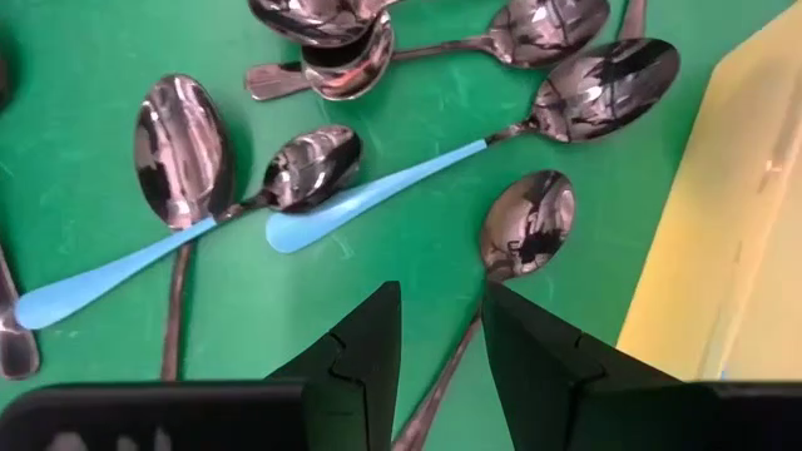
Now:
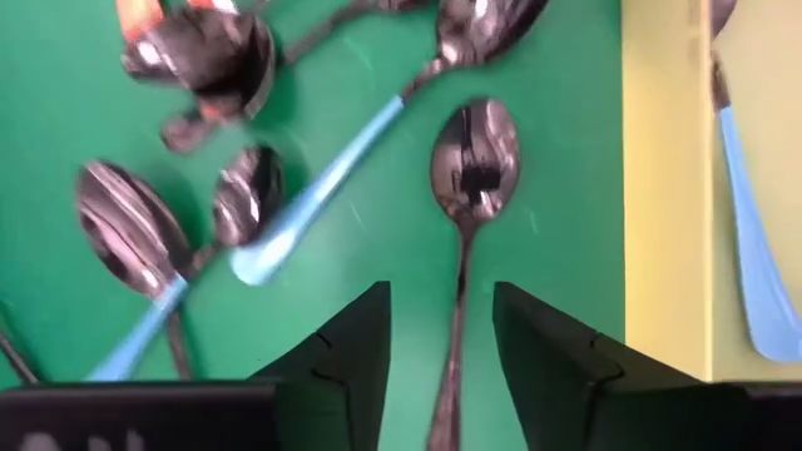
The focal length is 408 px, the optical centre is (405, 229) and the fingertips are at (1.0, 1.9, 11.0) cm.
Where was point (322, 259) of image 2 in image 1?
[352, 251]
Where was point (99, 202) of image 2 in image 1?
[168, 116]
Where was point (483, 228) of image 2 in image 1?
[507, 281]
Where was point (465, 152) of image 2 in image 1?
[533, 212]
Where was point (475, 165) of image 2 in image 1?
[535, 228]
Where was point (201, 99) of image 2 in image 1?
[303, 59]
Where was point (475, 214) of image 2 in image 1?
[515, 269]
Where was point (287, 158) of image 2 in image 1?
[365, 149]
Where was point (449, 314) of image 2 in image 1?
[449, 348]
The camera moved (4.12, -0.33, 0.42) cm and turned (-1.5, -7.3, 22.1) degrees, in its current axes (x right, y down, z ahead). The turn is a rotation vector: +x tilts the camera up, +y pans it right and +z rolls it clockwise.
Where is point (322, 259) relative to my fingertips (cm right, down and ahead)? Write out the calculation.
In image 1: (352, 251)
Lens distortion: small
Corrected for the turn = (352, 251) rotated by (1.5, 7.3, -22.1) degrees = (413, 249)
Parallax in x = 413 - 322 = 91 px
Pixels from centre = 413 - 405 = 8 px
Depth = (focal length · move right - pixels from centre · move ahead) / parallax = (408 · 4.12 - 8 · 0.42) / 91 = (1680.96 - 3.36) / 91 = 1677.6 / 91 = 18.4 cm
Right of the camera = (x - centre x) · depth / focal length = (322 - 405) · 18.4 / 408 = -3.7 cm
Down from the camera = (y - centre y) · depth / focal length = (259 - 229) · 18.4 / 408 = 1.4 cm
From the fingertips = (right, down, depth) - fingertips = (-3.7, 1.4, 18.4) - (1.0, 1.9, 11.0) = (-4.7, -0.5, 7.4) cm
Between the fingers? no
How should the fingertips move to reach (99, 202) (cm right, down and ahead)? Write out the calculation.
In image 1: (168, 116)
Lens distortion: small
Corrected for the turn = (168, 116) rotated by (1.5, 7.3, -22.1) degrees = (206, 195)
Parallax in x = 206 - 99 = 107 px
Pixels from centre = 206 - 405 = -199 px
Depth = (focal length · move right - pixels from centre · move ahead) / parallax = (408 · 4.12 - (-199) · 0.42) / 107 = (1680.96 - (-83.58)) / 107 = 1764.54 / 107 = 16.5 cm
Right of the camera ≈ -12.6 cm
Down from the camera ≈ -1.1 cm
From the fingertips = (right, down, depth) - fingertips = (-12.6, -1.1, 16.5) - (1.0, 1.9, 11.0) = (-13.6, -3.0, 5.5) cm
Between the fingers? no
